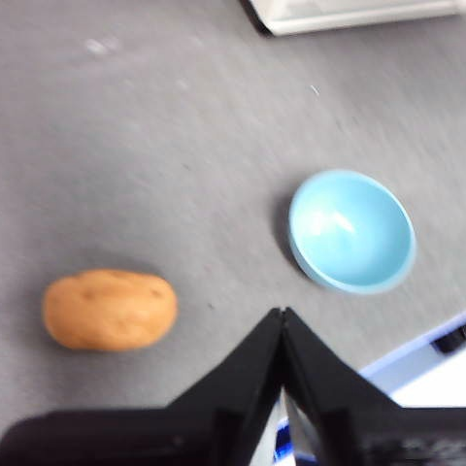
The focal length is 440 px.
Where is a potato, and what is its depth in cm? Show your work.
Location: (110, 309)
Endpoints: (110, 269), (110, 350)
Size in the image = 350 - 269 = 81 px
Physical size ≈ 5.9 cm
Depth = focal length · physical size / size in the image = 440 · 5.9 / 81 = 32.0 cm
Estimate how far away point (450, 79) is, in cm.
60.0
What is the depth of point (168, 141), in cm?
44.6
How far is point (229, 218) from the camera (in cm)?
43.0
